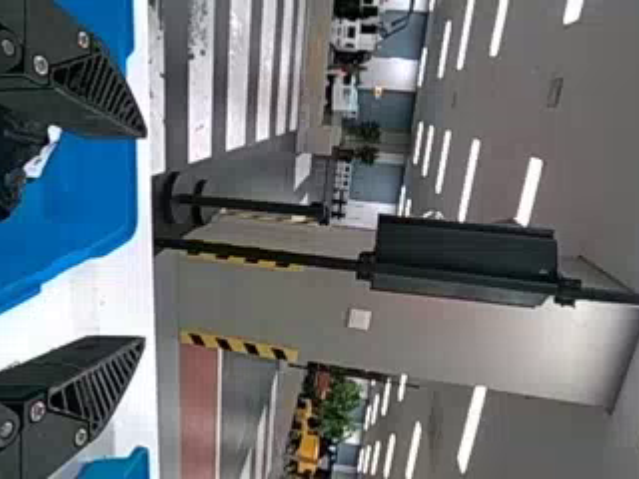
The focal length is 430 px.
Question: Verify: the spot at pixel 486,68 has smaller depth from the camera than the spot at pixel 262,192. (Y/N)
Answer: N

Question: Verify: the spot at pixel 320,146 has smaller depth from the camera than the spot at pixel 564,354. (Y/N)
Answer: N

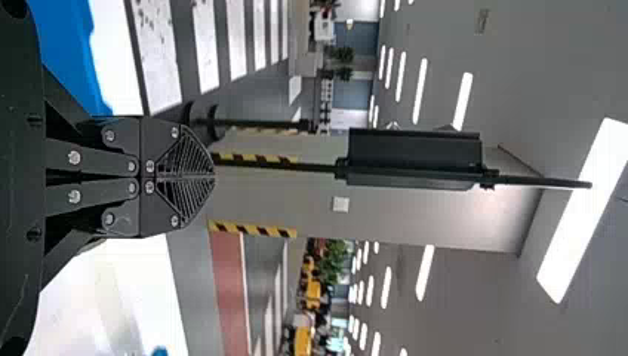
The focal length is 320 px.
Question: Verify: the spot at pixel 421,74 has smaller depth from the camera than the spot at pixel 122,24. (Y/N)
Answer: N

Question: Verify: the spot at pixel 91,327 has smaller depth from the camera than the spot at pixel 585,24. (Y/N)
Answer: Y

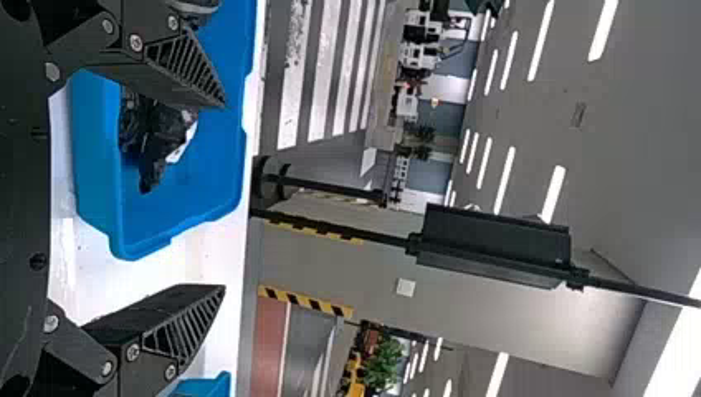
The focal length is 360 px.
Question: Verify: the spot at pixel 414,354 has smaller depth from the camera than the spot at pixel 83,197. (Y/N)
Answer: N

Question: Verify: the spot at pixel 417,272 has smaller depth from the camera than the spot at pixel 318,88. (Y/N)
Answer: Y

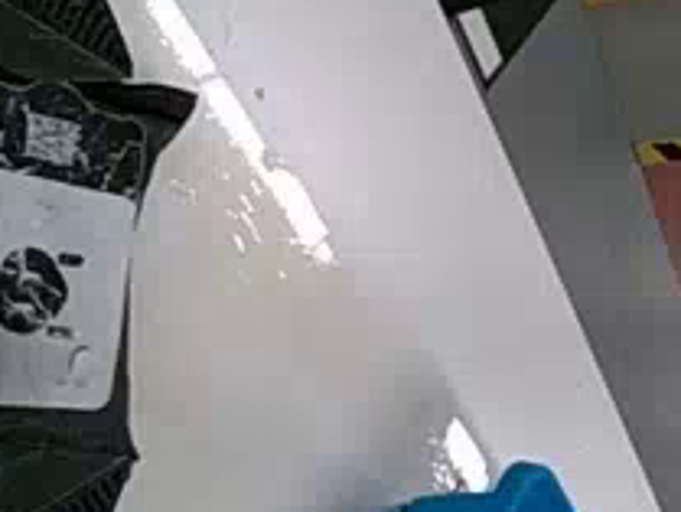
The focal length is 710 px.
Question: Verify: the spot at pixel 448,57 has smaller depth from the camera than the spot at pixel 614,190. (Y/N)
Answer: Y

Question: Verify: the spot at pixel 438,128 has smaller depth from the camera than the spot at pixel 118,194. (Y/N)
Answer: N

